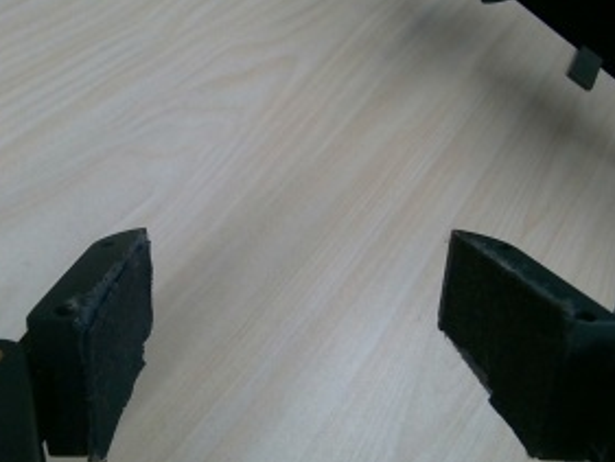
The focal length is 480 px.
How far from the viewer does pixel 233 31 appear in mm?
275

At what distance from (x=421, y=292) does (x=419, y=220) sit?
42 millimetres

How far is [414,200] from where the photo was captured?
0.27m

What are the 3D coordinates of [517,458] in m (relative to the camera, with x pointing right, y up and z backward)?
(0.096, -0.105, -0.229)

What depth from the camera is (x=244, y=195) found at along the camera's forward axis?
0.23 metres

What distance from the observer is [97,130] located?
216 mm

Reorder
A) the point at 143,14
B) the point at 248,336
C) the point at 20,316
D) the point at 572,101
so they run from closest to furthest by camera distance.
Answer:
the point at 20,316, the point at 248,336, the point at 143,14, the point at 572,101

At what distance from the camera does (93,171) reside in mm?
207

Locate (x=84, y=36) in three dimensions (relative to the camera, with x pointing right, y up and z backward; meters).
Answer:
(-0.116, 0.101, -0.235)

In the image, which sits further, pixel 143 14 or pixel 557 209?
pixel 557 209

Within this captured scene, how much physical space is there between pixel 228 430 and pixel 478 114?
0.822ft

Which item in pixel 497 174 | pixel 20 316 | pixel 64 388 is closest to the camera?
pixel 64 388

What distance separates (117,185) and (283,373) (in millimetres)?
112

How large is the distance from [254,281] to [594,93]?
0.32 metres

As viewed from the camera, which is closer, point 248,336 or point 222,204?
point 248,336

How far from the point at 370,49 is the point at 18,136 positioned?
0.712ft

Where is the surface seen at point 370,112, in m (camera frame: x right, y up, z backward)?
(0.037, 0.070, -0.288)

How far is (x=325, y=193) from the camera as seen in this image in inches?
9.88

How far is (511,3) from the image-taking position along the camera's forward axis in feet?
1.30

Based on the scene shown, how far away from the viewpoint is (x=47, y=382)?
0.215 feet

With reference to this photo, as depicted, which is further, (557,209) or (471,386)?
(557,209)

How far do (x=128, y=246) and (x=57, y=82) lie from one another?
176 mm

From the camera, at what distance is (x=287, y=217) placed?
0.24 meters
